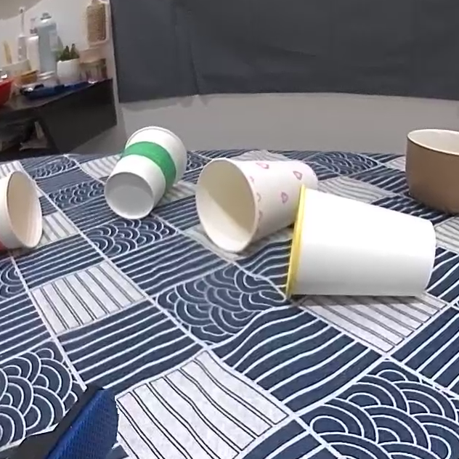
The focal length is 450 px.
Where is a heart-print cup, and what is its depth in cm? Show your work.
Location: (253, 202)
Edges: (254, 243), (257, 160)
Span in the image = sqrt((257 - 254)**2 + (243 - 160)**2) = 83 px
Real span ~ 6.6 cm
Distance from the camera = focal length * real span / span in the image = 450 * 6.6 / 83 = 35.8 cm
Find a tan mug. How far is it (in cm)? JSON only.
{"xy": [453, 170], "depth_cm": 39.2}
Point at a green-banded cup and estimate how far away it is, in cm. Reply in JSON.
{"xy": [146, 171], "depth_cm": 40.1}
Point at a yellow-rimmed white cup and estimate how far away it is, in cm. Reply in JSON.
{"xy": [362, 246], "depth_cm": 27.0}
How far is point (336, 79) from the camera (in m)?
1.03
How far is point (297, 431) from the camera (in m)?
0.20
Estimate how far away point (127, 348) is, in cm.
25.7
